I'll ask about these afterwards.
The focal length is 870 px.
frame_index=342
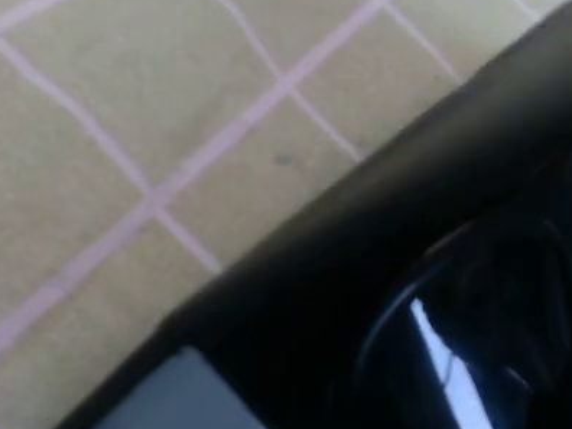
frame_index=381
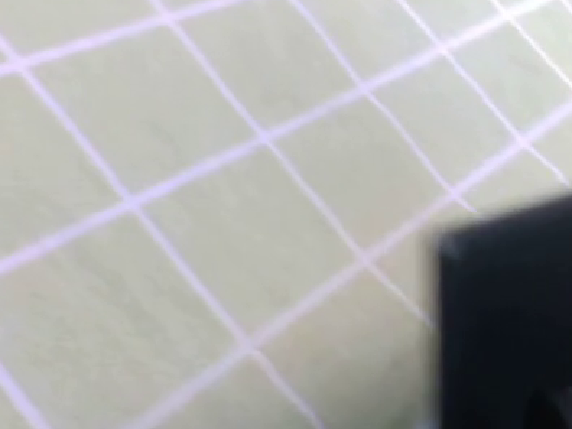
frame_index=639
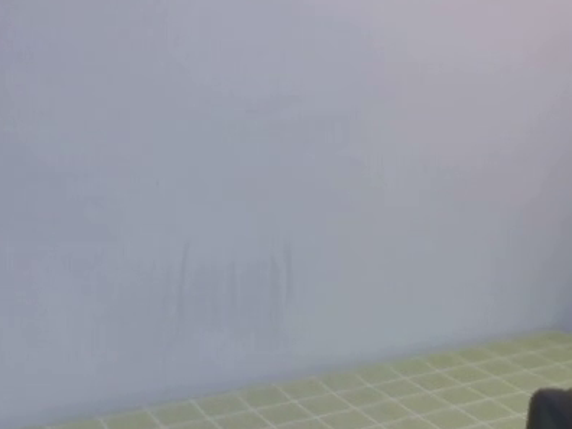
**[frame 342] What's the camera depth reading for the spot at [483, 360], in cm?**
The spot at [483, 360] sits 10.9 centimeters from the camera.

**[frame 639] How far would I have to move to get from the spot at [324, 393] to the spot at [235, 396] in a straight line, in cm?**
The 3D distance between the spot at [324, 393] and the spot at [235, 396] comes to 8.9 centimeters.

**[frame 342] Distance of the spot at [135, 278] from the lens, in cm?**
The photo places the spot at [135, 278] at a depth of 13.7 centimeters.

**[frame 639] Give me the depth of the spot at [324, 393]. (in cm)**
The camera is separated from the spot at [324, 393] by 86.2 centimeters.

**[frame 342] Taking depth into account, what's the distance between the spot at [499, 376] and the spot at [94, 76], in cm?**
The actual distance between the spot at [499, 376] and the spot at [94, 76] is close to 8.6 centimeters.

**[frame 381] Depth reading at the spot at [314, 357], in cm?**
The photo places the spot at [314, 357] at a depth of 18.9 centimeters.

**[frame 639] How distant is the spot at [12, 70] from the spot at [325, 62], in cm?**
The spot at [12, 70] lies at a distance from the spot at [325, 62] of about 29.4 centimeters.

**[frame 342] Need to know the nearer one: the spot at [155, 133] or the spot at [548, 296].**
Comparing the spot at [155, 133] with the spot at [548, 296], the nearer to the camera is the spot at [548, 296].

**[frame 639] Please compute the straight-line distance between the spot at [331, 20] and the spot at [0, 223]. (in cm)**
The direct distance between the spot at [331, 20] and the spot at [0, 223] works out to 35.6 centimeters.

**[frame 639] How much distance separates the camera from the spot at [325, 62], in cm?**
From where the picture was taken, the spot at [325, 62] is about 84.7 centimeters away.

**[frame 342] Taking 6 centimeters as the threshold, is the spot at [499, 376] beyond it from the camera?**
Yes

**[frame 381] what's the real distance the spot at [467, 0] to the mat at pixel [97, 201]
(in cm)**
From the spot at [467, 0] to the mat at pixel [97, 201] it is 18.7 centimeters.

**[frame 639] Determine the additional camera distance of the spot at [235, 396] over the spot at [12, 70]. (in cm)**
Measured from the camera, the spot at [235, 396] sits behind the spot at [12, 70] by 13.9 centimeters.

